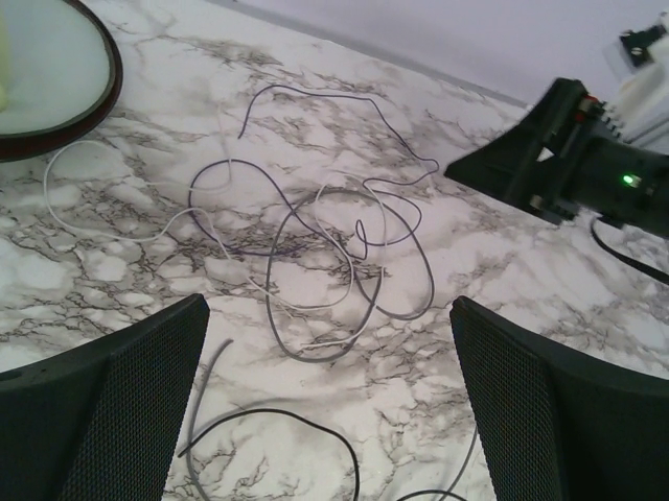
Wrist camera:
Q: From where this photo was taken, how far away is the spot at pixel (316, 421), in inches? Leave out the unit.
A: 13.1
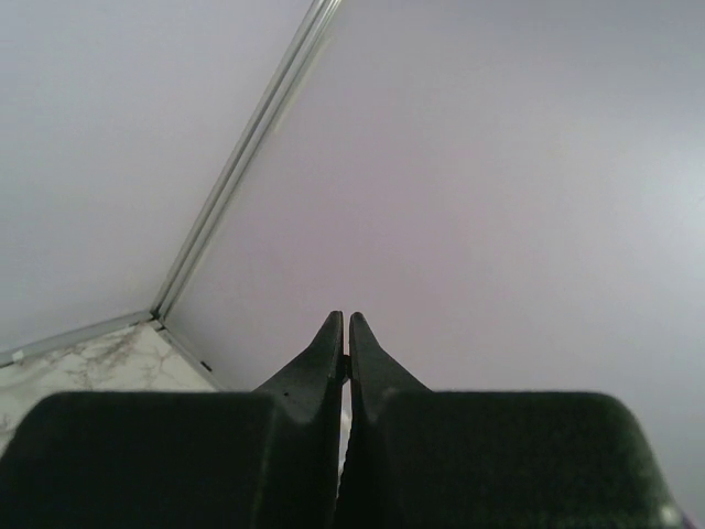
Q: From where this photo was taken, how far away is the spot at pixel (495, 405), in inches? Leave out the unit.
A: 1.3
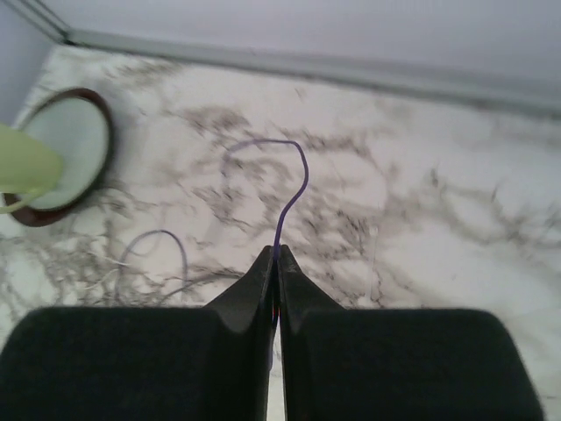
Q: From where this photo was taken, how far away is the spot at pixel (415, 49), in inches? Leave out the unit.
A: 13.3
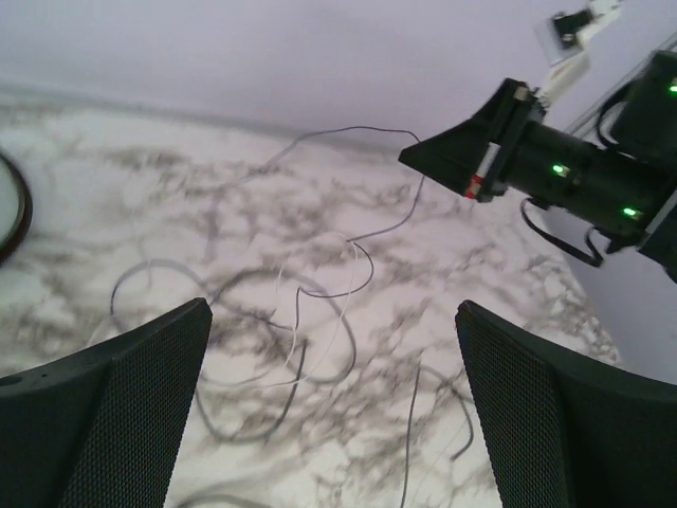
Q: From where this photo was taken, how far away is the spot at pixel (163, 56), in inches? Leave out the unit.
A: 20.3
